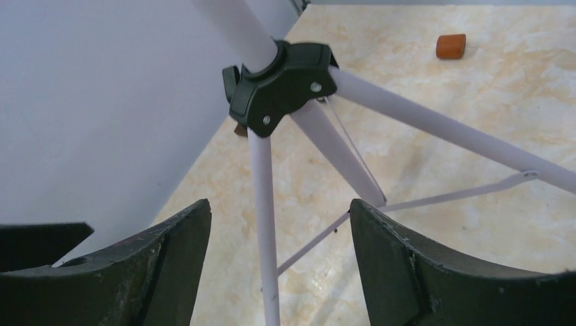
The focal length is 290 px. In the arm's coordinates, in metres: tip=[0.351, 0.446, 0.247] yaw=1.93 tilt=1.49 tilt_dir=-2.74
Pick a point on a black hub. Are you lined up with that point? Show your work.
Black hub: pixel (281, 85)
Where the gripper would land if lowered vertically: (387, 289)
Gap right in the picture ≈ 0.017 m (measured in the arm's xy plane; from this camera angle, the point appears left of the landing spot)
Gap up in the picture ≈ 0.050 m
Picture right, in the arm's axes = (cos(yaw), sin(yaw)) = (cos(1.93), sin(1.93)) = (-0.352, 0.936)
Picture up, in the arm's axes = (-sin(yaw), cos(yaw)) = (-0.936, -0.352)
Move = gap right * picture right + gap up * picture up = 0.017 * (-0.352, 0.936) + 0.050 * (-0.936, -0.352) = (-0.053, -0.002) m
Target = tip + move = (0.351, 0.446) + (-0.053, -0.002) = (0.298, 0.444) m
Length of the move = sqrt((-0.053)^2 + (-0.002)^2) = 0.053 m
Lined up (within 0.02 m)? 0.053 >= 0.02, so no
